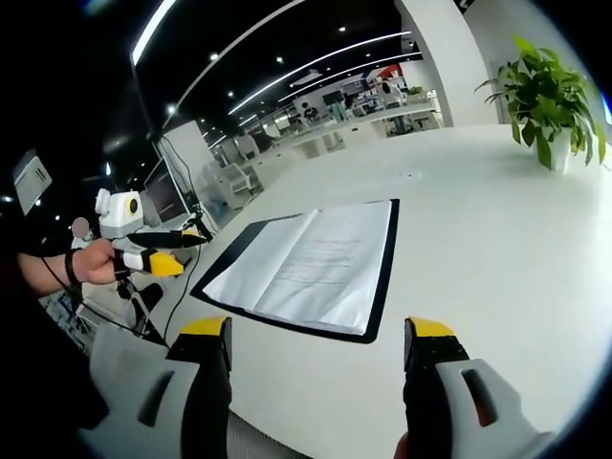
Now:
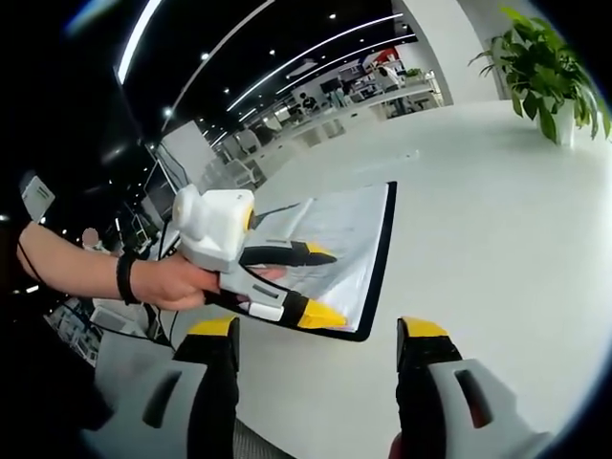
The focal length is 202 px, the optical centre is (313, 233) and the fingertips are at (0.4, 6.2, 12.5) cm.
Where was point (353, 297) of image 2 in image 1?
[360, 303]
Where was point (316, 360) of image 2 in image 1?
[319, 360]
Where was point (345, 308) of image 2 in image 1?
[353, 312]
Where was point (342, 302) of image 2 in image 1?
[350, 307]
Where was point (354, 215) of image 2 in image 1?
[360, 228]
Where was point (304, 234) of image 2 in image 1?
[310, 243]
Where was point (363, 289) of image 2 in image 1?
[370, 295]
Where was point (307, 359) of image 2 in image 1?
[313, 359]
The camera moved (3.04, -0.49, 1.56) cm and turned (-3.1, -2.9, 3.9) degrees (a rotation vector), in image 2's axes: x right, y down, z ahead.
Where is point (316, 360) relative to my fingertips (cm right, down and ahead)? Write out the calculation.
Match in image 1: (319, 360)
Lens distortion: too large to triangulate
Estimated depth: about 19.0 cm
Right of the camera: about 0.3 cm
Down from the camera: about 13.8 cm
Offset = (right, down, depth) - fingertips = (0.3, 13.8, 19.0) - (0.4, 6.2, 12.5) = (-0.1, 7.6, 6.5) cm
Between the fingers? no
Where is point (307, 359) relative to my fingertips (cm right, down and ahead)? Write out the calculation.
Match in image 1: (313, 359)
Lens distortion: too large to triangulate
Estimated depth: about 19.6 cm
Right of the camera: about -0.7 cm
Down from the camera: about 14.1 cm
Offset = (right, down, depth) - fingertips = (-0.7, 14.1, 19.6) - (0.4, 6.2, 12.5) = (-1.1, 7.9, 7.1) cm
Between the fingers? no
